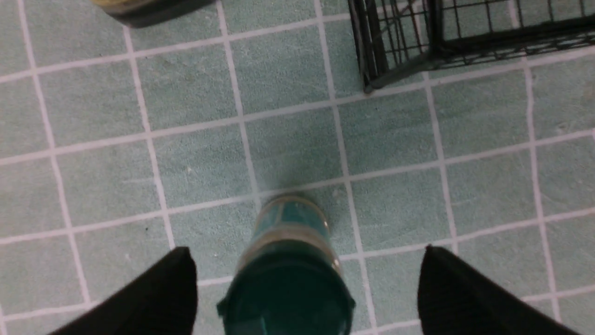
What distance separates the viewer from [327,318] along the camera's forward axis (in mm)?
116

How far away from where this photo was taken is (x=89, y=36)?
0.21m

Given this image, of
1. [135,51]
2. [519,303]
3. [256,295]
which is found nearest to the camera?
[519,303]

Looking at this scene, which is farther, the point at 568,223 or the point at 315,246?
the point at 568,223

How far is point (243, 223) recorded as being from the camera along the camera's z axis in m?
0.22

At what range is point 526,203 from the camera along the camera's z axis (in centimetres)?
21.8

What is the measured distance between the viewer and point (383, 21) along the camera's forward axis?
8.26 inches

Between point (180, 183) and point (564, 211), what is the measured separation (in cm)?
19.9

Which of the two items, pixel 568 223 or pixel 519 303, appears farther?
pixel 568 223

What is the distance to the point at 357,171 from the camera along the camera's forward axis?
0.708 feet

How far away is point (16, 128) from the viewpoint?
0.695 ft

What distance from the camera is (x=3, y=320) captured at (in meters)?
0.22

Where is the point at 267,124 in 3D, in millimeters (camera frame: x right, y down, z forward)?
(-16, -25, 214)

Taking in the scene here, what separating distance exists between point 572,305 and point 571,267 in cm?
2.1

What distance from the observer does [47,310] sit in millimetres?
218

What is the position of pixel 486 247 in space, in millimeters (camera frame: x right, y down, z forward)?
(97, 39, 220)

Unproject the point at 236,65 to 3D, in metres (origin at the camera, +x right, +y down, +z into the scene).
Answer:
(-0.032, -0.054, 0.212)

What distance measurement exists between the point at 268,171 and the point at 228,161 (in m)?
0.02

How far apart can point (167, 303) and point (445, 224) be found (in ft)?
0.53

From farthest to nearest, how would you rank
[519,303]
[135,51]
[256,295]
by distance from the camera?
[135,51] → [256,295] → [519,303]

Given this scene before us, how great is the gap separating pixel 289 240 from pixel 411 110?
0.12 metres

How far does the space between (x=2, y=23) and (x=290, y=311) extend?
0.678 feet
